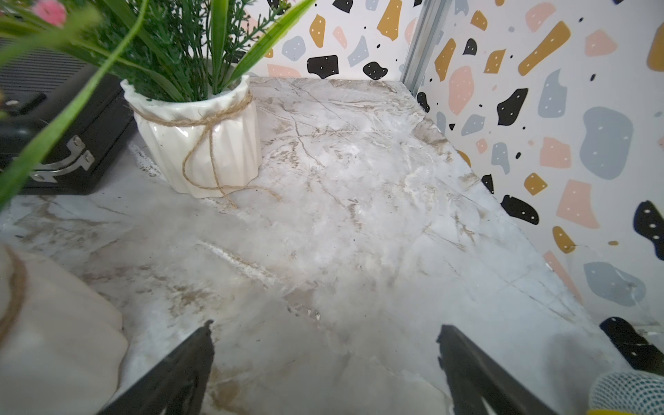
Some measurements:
Question: Vertical misalignment, gripper frame, to the neighbour pot at column 201, row 137: how much and which way (centimetres)? Round it.
Answer: Up by 5cm

Question: How much reach is still needed along the approach axis to get level with the neighbour pot at column 201, row 137 (centimetres)? Round it.
Answer: 11cm

Question: how much to nudge the hand left or right for the neighbour pot at column 201, row 137
Measure in centimetres. Round it.
Answer: Left by 9cm

